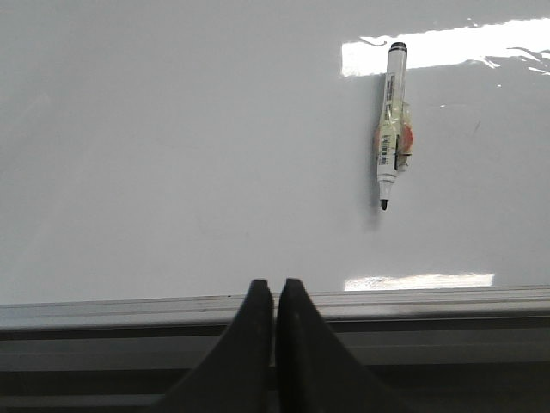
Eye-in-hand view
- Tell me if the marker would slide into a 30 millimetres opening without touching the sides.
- Yes
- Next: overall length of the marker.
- About 138 millimetres
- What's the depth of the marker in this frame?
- About 329 millimetres
